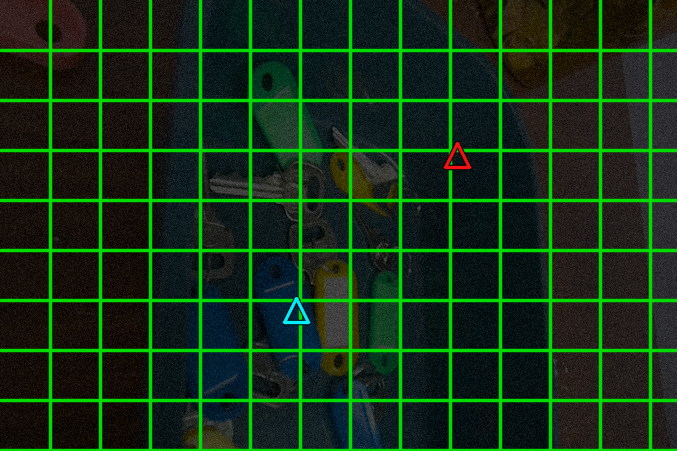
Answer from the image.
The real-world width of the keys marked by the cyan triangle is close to 2.1 cm.
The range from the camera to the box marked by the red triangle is 18.8 cm.
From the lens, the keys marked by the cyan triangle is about 15.6 cm away.
